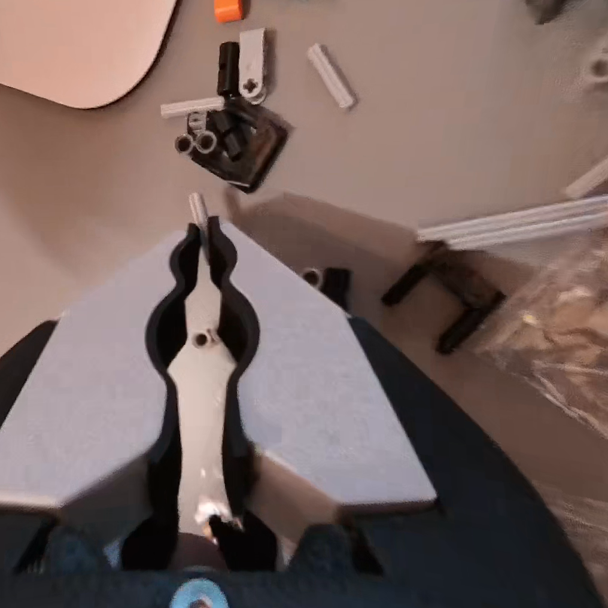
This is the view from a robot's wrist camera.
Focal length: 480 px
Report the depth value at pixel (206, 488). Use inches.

About 6.5 in.

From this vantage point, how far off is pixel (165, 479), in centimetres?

About 7.2 cm.

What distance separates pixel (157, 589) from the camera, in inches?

About 2.0 in.

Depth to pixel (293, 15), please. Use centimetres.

About 15.7 cm.

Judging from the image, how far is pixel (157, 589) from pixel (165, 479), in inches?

About 0.9 in.

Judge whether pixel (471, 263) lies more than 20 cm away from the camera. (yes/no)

No.

